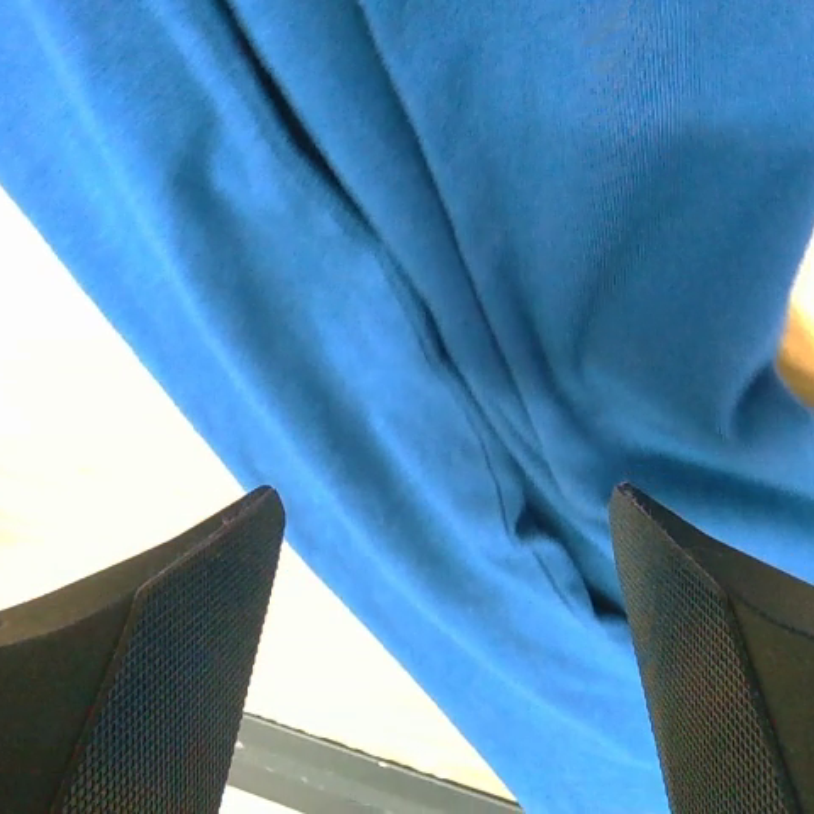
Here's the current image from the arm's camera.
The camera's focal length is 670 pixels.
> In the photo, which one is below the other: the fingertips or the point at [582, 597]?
In the photo, the point at [582, 597] is below the fingertips.
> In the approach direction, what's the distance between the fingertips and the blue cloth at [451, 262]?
4.1 cm along the approach axis.
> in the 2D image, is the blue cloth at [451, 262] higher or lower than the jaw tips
In the 2D image, the blue cloth at [451, 262] appears higher than the jaw tips.
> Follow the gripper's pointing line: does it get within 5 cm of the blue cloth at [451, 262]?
yes
